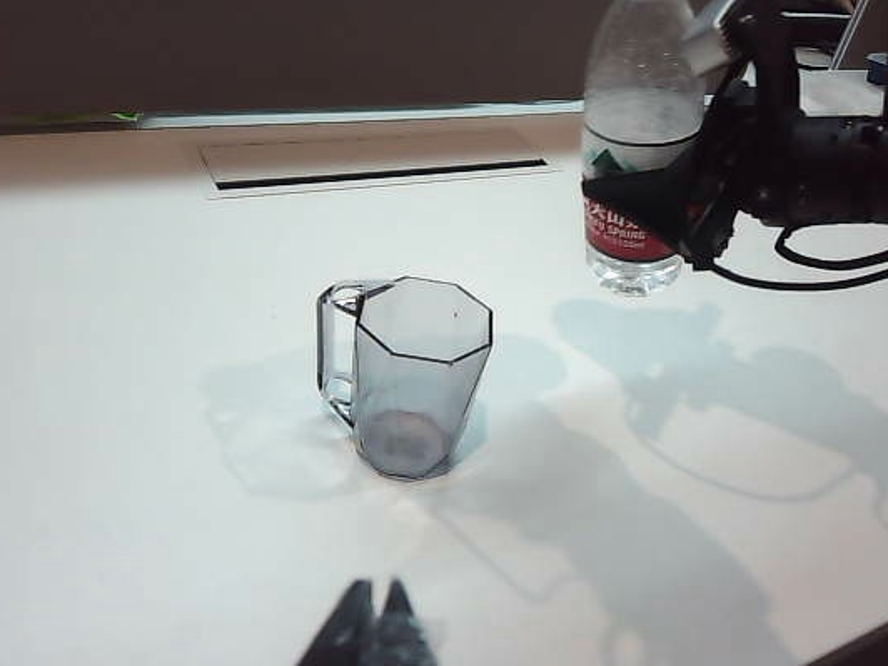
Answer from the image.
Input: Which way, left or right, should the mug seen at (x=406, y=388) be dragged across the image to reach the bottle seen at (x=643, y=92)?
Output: right
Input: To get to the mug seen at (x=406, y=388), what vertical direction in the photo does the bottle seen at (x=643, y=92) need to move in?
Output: down
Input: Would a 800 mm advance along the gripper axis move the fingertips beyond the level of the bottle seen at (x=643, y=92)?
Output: yep
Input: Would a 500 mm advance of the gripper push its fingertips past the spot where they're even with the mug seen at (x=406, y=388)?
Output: yep
